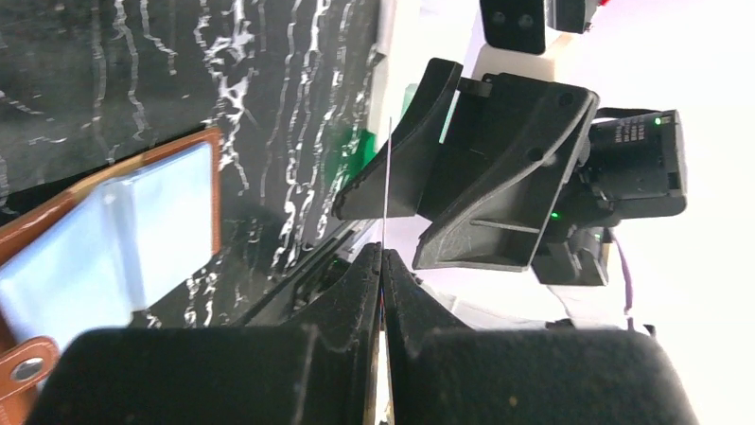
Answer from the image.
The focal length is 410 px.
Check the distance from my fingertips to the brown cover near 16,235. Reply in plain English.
Right now, the brown cover is 14.1cm from the gripper tips.

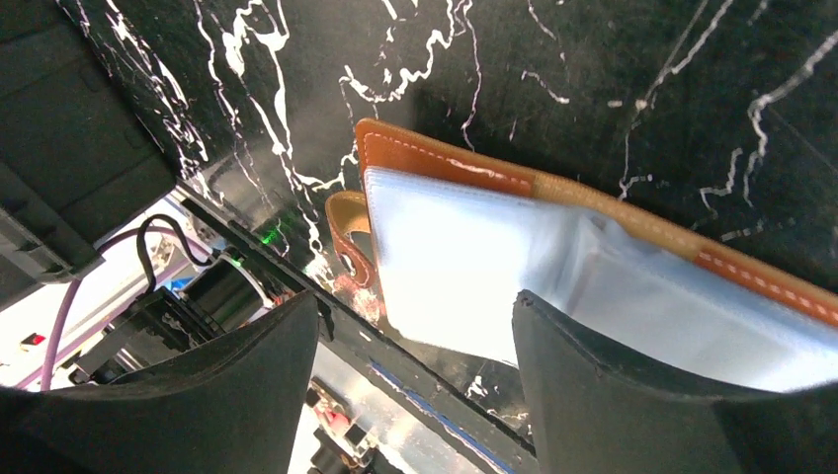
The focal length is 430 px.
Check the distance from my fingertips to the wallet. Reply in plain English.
Right now, the wallet is 3.9cm from the gripper tips.

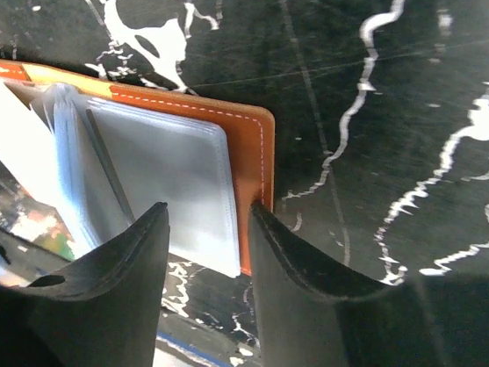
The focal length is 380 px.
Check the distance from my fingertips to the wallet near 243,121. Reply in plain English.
Right now, the wallet near 243,121 is 4.4cm from the gripper tips.

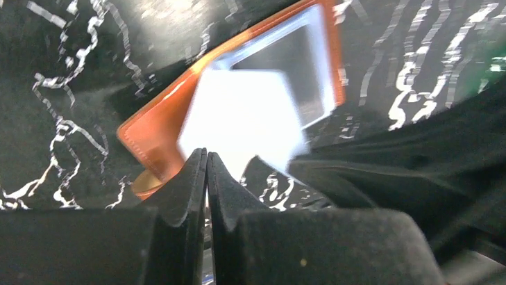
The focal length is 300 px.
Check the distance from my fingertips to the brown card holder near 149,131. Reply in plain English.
Right now, the brown card holder is 6.3cm from the gripper tips.

